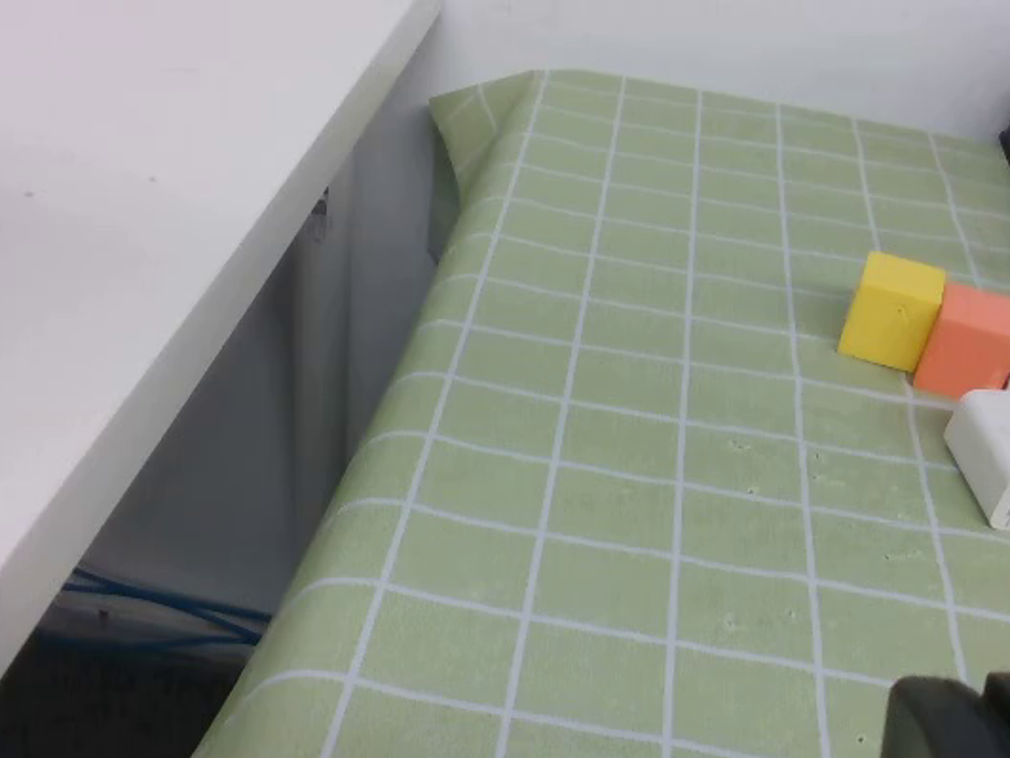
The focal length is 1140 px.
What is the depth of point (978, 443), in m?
0.443
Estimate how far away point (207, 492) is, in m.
0.961
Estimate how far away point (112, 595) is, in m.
1.093
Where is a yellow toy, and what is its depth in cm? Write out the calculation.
Pixel: (898, 299)
Endpoints: (876, 362), (910, 261)
Size in pixels = sqrt((910 - 876)**2 + (362 - 261)**2) = 107 px
Physical size ~ 4.6 cm
Depth = focal length * physical size / size in pixels = 1140 * 4.6 / 107 = 49.0 cm
